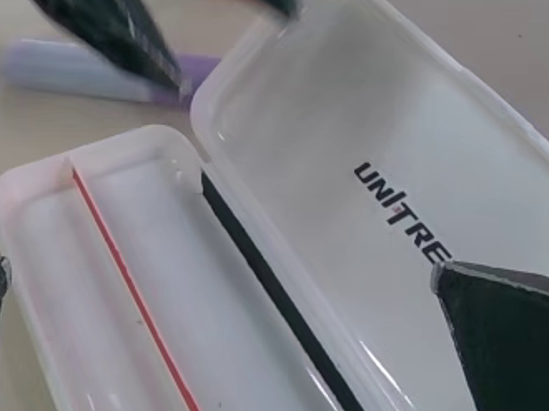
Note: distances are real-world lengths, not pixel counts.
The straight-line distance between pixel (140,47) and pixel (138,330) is 10.3 centimetres.
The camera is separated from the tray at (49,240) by 25.1 centimetres.
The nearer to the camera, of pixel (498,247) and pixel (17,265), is pixel (498,247).
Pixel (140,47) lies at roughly 18.3 centimetres from the camera.
